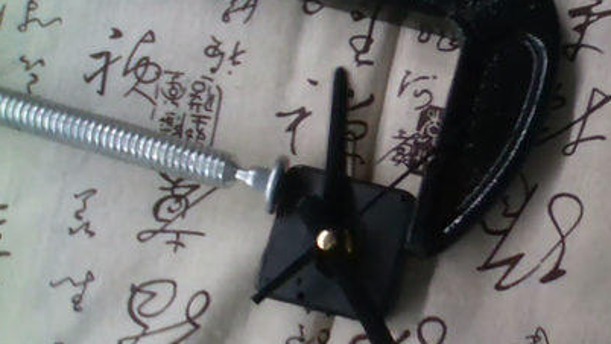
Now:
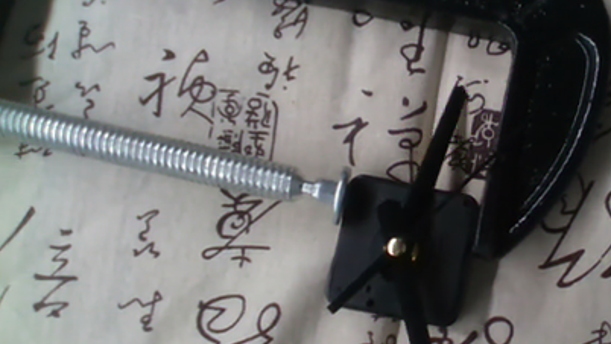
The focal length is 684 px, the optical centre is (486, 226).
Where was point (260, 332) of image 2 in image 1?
[188, 319]
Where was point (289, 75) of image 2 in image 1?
[235, 60]
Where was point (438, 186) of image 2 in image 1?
[377, 180]
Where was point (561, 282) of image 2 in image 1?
[499, 285]
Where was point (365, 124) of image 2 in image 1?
[309, 113]
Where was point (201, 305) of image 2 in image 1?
[133, 288]
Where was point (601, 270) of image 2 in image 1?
[539, 275]
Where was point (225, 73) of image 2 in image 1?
[171, 55]
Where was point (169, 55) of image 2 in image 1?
[116, 34]
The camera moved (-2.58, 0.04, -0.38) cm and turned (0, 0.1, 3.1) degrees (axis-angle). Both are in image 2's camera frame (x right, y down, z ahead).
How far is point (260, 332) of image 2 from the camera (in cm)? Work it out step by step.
In image 1: (188, 319)
Lens distortion: small
Corrected for the turn = (188, 319) rotated by (0, -0.1, -3.1) degrees = (192, 335)
Parallax in x = 192 − 260 = -68 px
Pixels from centre = 192 − 486 = -294 px
Depth = (focal length × move right − pixels from centre × move ahead) / parallax = (684 × (-2.58) − (-294) × (-0.38)) / (-68) = (-1764.72 − 111.72) / (-68) = -1876.44 / (-68) = 27.6 cm
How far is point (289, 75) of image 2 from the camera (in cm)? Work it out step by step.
In image 1: (235, 60)
Lens distortion: small
Corrected for the turn = (235, 60) rotated by (0, -0.1, -3.1) degrees = (225, 74)
Parallax in x = 225 − 289 = -64 px
Pixels from centre = 225 − 486 = -261 px
Depth = (focal length × move right − pixels from centre × move ahead) / parallax = (684 × (-2.58) − (-261) × (-0.38)) / (-64) = (-1764.72 − 99.18) / (-64) = -1863.9 / (-64) = 29.1 cm
